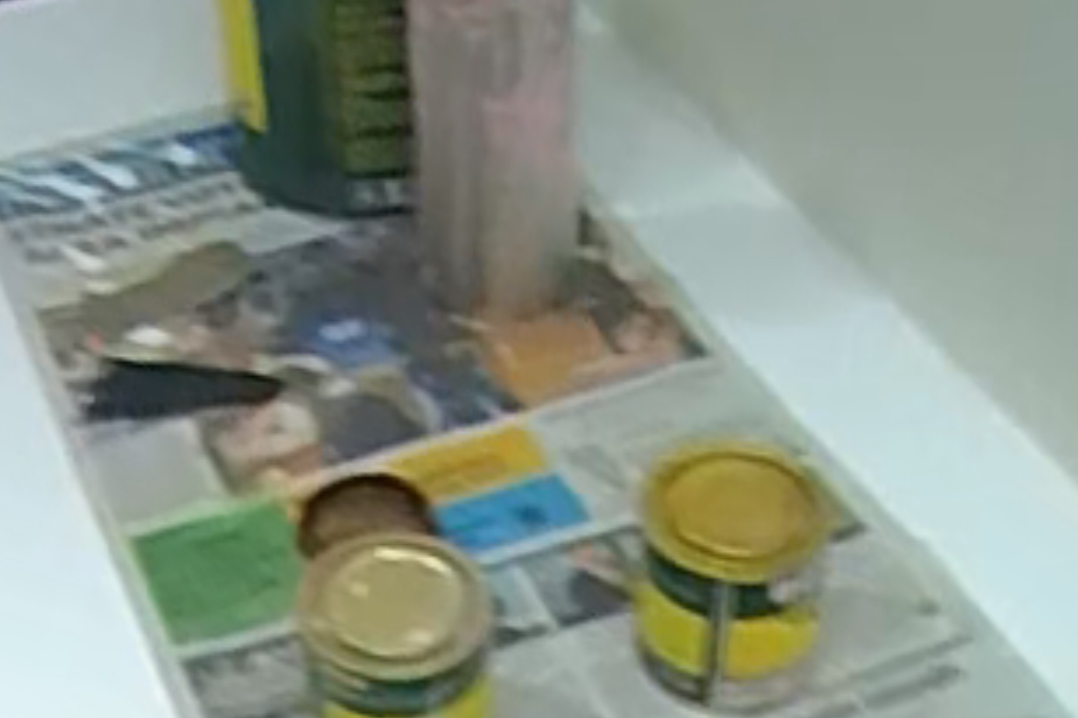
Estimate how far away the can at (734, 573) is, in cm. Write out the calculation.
Endpoints: (736, 442), (736, 705)
Actual size ≈ 10.4 cm
Size in the image = 705 − 442 = 263 px
Focal length ≈ 1970 px
Depth = focal length × actual size ÷ size in the image = 1970 × 10.4 ÷ 263 = 77.9 cm
